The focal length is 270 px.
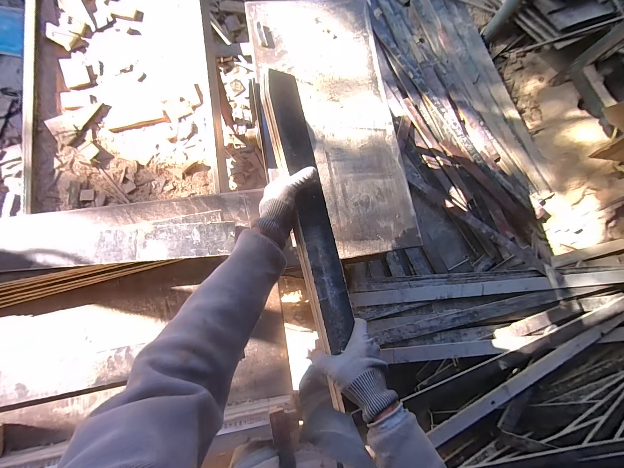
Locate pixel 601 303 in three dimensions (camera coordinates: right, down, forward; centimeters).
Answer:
(166.0, 40.2, 154.1)

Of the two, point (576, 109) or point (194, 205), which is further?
point (576, 109)

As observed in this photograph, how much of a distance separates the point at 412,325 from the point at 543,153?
146.2cm

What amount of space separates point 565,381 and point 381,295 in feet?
3.819

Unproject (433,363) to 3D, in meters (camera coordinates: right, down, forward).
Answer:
(0.608, 0.653, 1.348)

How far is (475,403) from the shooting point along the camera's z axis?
1301 millimetres

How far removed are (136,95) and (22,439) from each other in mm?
888

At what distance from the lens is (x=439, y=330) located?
1.357m

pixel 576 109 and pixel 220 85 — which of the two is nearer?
pixel 220 85

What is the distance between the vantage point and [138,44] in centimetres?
84.8

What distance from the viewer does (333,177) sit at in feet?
2.468

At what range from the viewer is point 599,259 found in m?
1.751

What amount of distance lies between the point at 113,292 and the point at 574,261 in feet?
7.515

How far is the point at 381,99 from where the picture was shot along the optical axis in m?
0.819

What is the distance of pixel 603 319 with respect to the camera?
4.868ft

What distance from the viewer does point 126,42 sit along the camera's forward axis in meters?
0.843

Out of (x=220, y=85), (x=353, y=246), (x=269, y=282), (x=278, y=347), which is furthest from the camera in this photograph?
(x=220, y=85)

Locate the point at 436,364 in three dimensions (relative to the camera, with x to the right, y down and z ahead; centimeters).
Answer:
(62.4, 65.7, 134.7)

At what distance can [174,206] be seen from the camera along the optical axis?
683mm

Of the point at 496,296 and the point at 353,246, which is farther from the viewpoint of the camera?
the point at 496,296

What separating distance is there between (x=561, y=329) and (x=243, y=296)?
184.1 centimetres

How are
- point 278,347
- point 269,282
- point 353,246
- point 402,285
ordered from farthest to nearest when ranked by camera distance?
point 402,285
point 353,246
point 278,347
point 269,282

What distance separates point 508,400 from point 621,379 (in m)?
0.818
